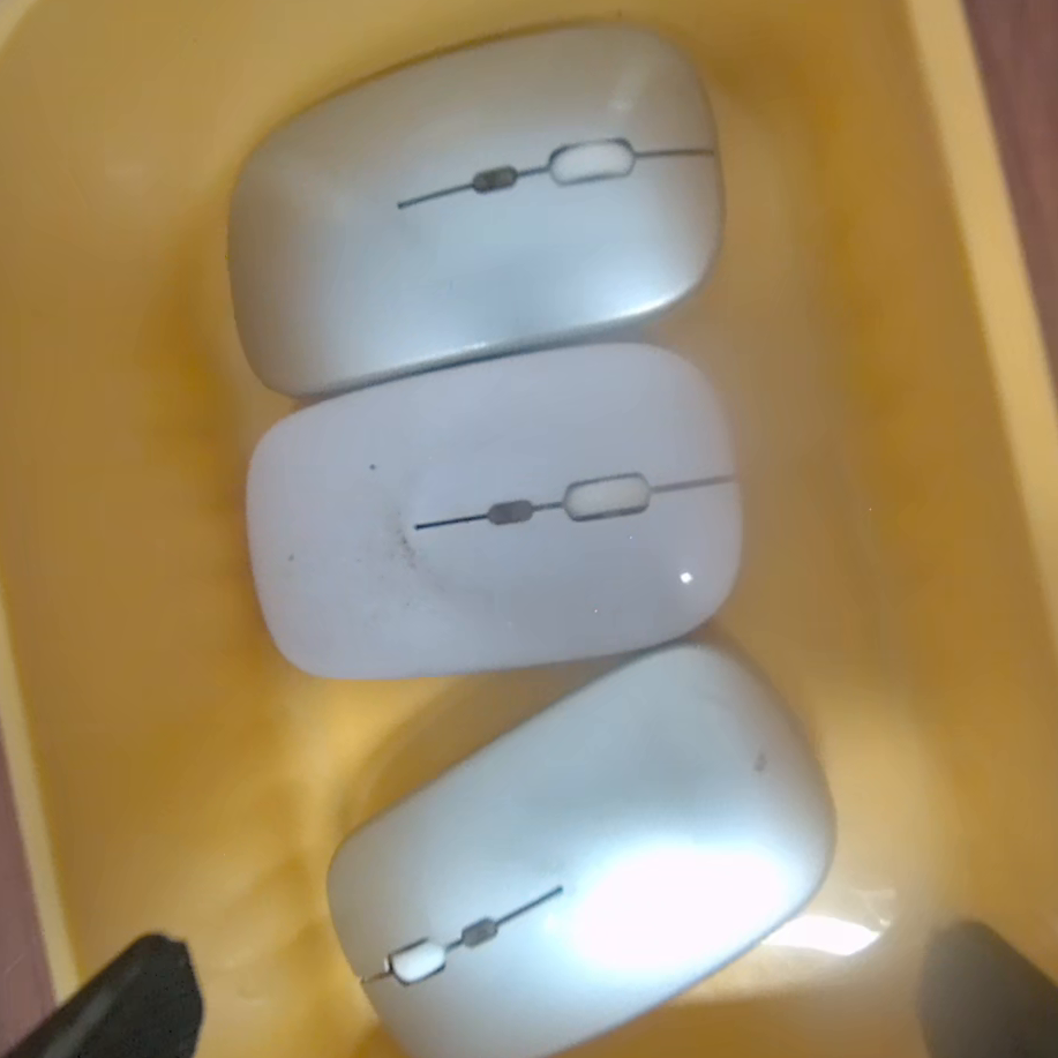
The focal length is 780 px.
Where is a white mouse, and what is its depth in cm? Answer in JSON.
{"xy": [620, 846], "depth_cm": 14.6}
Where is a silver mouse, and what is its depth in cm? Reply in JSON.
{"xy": [481, 207], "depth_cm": 14.8}
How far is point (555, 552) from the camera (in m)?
0.149
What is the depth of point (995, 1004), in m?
0.080
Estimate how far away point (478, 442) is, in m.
0.152
